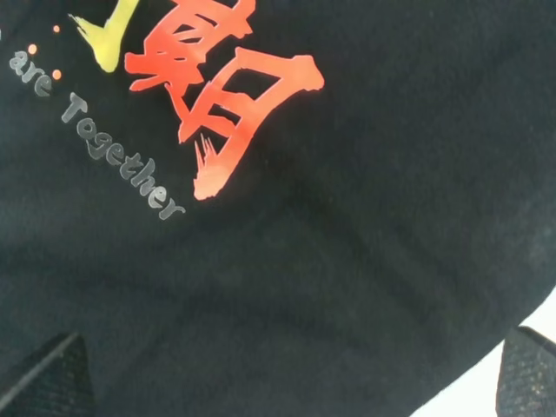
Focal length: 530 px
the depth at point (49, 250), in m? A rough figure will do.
~0.24m

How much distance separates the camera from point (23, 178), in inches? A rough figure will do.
~9in

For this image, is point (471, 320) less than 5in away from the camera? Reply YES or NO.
NO

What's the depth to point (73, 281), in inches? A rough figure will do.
~10in

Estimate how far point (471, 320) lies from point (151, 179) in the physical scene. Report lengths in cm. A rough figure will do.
~14cm

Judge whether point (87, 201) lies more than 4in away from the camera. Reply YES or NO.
YES

